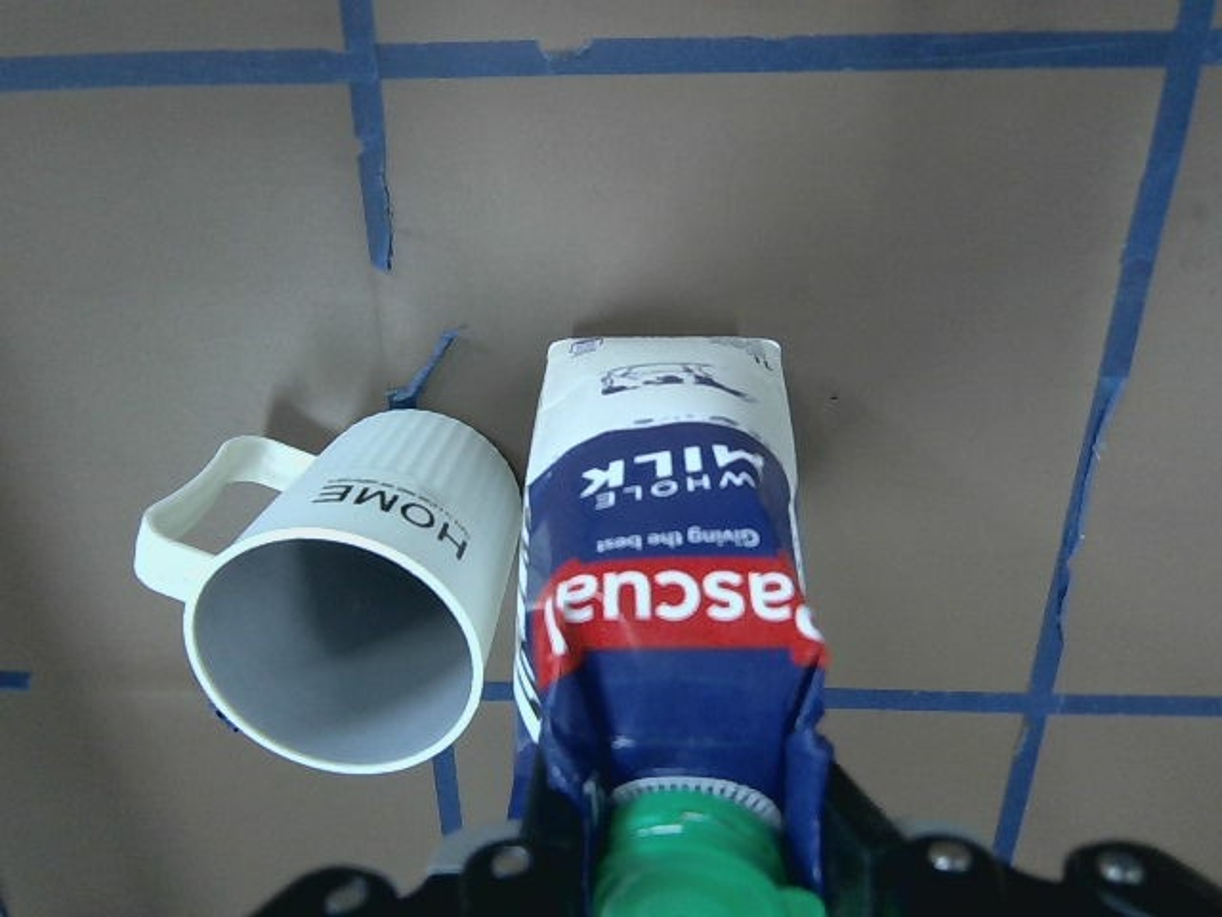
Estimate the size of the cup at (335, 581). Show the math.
Actual span ≈ 10.4 cm
Edge pixels: (140, 533), (494, 620)
Apparent span = √((494 − 140)² + (620 − 533)²) = 365 px
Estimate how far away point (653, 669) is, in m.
0.135
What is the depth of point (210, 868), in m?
0.419
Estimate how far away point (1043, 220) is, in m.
0.278
